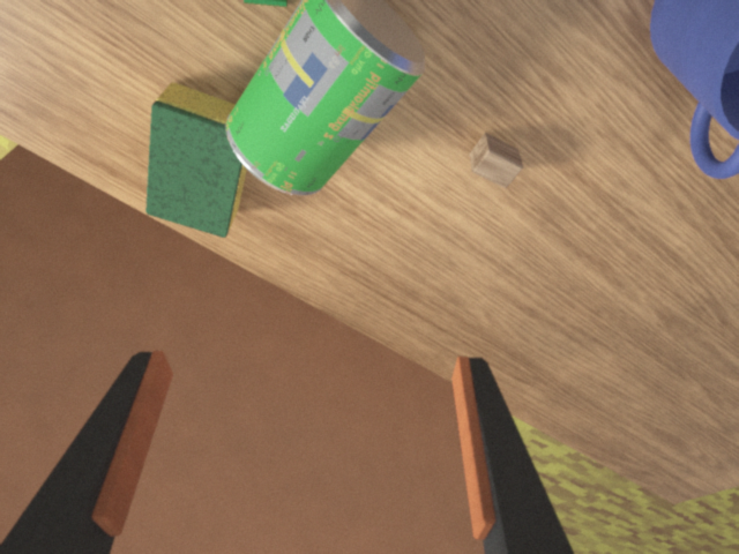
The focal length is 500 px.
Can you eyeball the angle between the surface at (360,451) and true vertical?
About 0 deg
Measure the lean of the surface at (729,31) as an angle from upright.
About 1 deg
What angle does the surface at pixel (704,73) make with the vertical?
About 0 deg
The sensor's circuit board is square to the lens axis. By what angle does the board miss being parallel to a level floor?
About 44 deg
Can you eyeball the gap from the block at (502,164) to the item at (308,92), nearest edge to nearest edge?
About 2.9 inches
